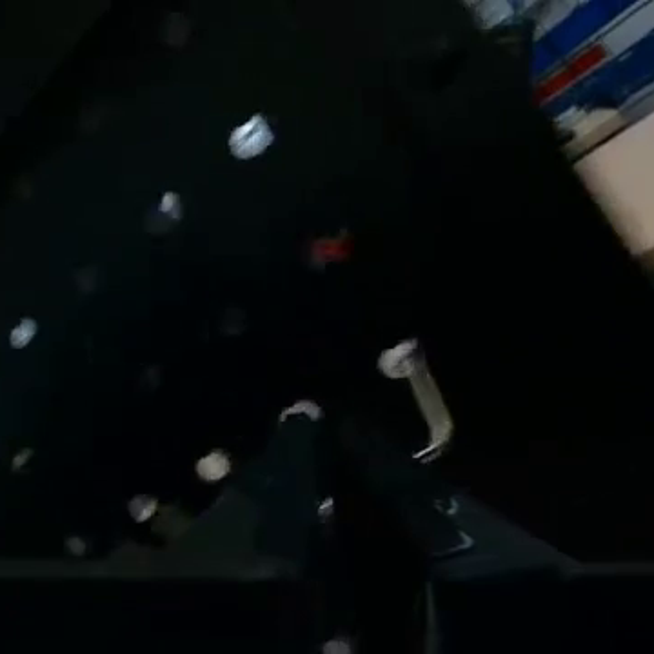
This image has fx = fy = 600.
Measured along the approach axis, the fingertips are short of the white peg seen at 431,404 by 0.024 m.
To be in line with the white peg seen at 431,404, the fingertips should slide 0.026 m right.
